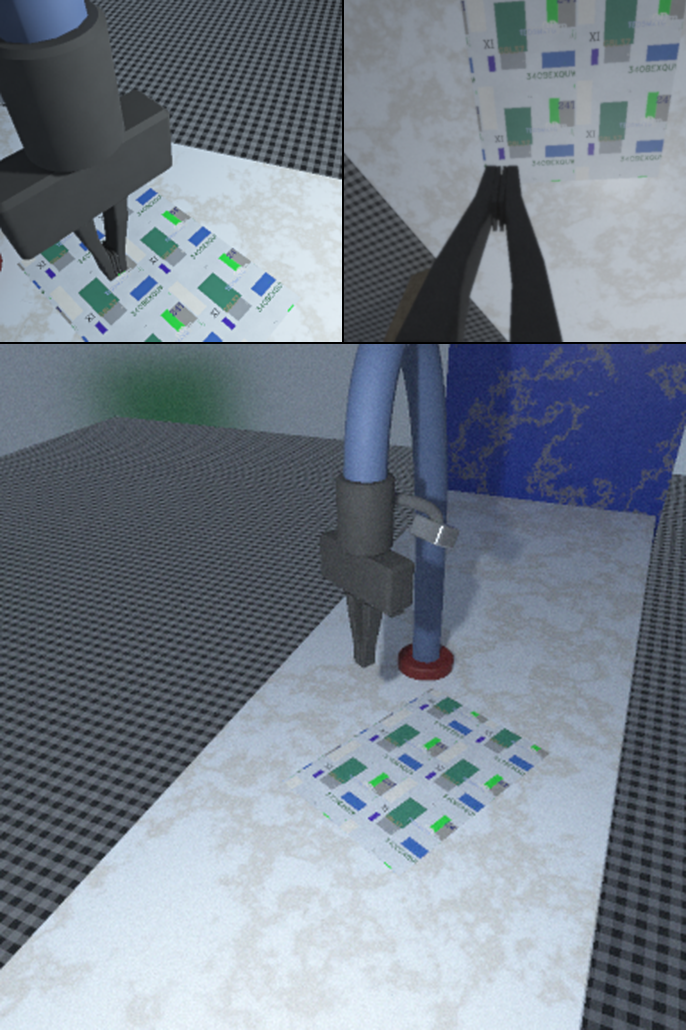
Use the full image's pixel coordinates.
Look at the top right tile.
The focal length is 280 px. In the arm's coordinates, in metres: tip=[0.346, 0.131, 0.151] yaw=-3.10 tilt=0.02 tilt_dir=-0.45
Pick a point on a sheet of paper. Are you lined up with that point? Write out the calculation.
Sheet of paper: pixel (573, 45)
Going straight down, the gripper lands at: (513, 99)
Gap right in the image: about 0.059 m
Gap up in the image: about 0.056 m
Image right, in the arm's axes = (cos(yaw), sin(yaw)) = (cos(-3.10), sin(-3.10)) = (-0.999, -0.042)
Image up, in the arm's axes = (-sin(yaw), cos(yaw)) = (0.042, -0.999)
Move = gap right * image right + gap up * image up = 0.059 * (-0.999, -0.042) + 0.056 * (0.042, -0.999) = (-0.057, -0.058) m
Goal = tip + move = (0.346, 0.131) + (-0.057, -0.058) = (0.289, 0.073) m
Distance to move = sqrt((-0.057)^2 + (-0.058)^2) = 0.081 m
Lined up (within 0.02 m)? 0.081 >= 0.02, so no
